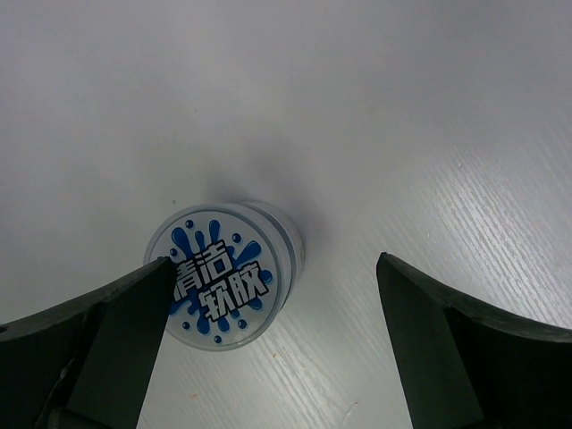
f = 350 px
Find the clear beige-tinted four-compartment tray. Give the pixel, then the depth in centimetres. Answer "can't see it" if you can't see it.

can't see it

Distance of the spot at pixel [23, 252] from the lens? Give it in centimetres. Leave out the unit.

24.1

What is the direct line distance between the spot at pixel [304, 19] and the blue-white lid at [216, 282]? Give it in centimetres. Leave out the unit. Answer "can't see it" if you can't see it.

15.5

Depth difference? the spot at pixel [105, 21] vs. the spot at pixel [269, 288]. Give it in centimetres. Leave out the unit.

7.7

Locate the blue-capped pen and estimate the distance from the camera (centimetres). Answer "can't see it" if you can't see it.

can't see it

